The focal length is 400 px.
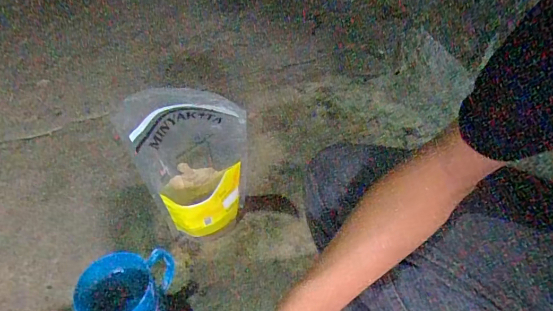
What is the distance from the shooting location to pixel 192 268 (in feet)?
1.78

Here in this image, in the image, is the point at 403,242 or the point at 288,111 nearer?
the point at 403,242

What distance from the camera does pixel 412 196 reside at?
0.39m

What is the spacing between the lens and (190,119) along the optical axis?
47.6 centimetres

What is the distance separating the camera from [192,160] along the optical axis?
0.53 metres

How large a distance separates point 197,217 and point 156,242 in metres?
0.09

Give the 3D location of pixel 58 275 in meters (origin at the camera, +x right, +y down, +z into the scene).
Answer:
(-0.296, 0.162, 0.533)

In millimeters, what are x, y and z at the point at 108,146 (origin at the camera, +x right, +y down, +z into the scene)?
(-302, -17, 705)

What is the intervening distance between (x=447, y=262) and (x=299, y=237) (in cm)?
21.9

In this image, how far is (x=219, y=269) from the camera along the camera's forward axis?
0.55 meters

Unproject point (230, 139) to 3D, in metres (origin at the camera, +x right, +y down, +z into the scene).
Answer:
(-0.062, -0.021, 0.524)

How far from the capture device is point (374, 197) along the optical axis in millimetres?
405

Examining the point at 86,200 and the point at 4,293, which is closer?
the point at 4,293

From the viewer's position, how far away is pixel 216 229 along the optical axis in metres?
0.57

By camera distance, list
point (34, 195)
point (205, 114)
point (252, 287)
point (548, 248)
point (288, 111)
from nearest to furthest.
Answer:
point (548, 248)
point (205, 114)
point (252, 287)
point (34, 195)
point (288, 111)

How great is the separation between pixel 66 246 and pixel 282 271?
311 millimetres

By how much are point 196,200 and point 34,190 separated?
27.7cm

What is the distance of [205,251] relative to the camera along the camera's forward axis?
0.56m

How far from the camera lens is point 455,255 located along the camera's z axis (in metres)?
0.41

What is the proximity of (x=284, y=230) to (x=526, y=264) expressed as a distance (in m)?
0.30

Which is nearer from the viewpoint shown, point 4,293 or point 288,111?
point 4,293

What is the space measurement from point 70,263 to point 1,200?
0.18 metres

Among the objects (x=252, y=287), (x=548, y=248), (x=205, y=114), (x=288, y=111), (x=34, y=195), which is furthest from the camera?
(x=288, y=111)
